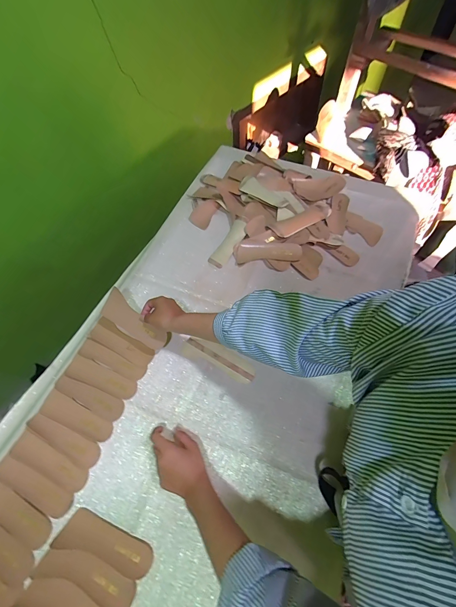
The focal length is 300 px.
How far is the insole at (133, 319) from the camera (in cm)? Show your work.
Edges: (107, 298), (162, 348)
True size: about 14.7 cm
Apparent size = sqrt((162 - 107)^2 + (348 - 298)^2) = 74 px
Distance = focal length * true size / apparent size = 300 * 14.7 / 74 = 59.6 cm
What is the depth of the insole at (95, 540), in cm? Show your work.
Edges: (63, 526), (152, 561)
True size: about 14.7 cm
Apparent size = sqrt((152 - 63)^2 + (561 - 526)^2) = 96 px
Distance = focal length * true size / apparent size = 300 * 14.7 / 96 = 45.9 cm
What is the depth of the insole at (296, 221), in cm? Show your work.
Edges: (274, 233), (328, 206)
True size: about 15.0 cm
Apparent size = sqrt((328 - 274)^2 + (233 - 206)^2) = 60 px
Distance = focal length * true size / apparent size = 300 * 15.0 / 60 = 75.0 cm
